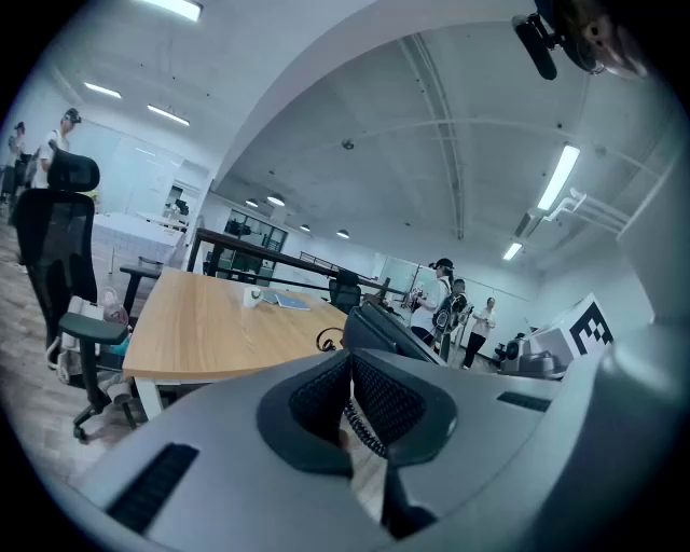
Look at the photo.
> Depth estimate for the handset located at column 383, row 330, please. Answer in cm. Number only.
13.1
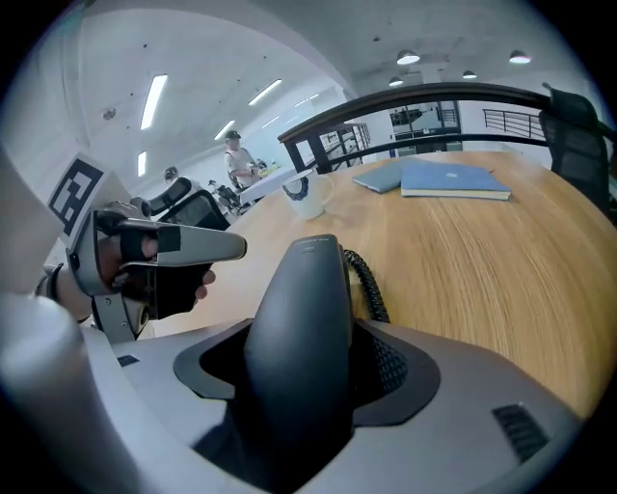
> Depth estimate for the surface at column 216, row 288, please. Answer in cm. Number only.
26.6
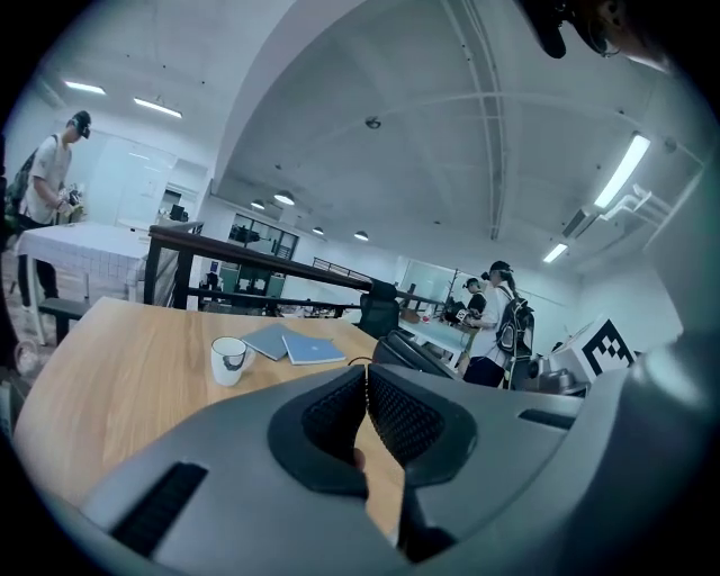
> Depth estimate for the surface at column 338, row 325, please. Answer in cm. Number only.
94.9
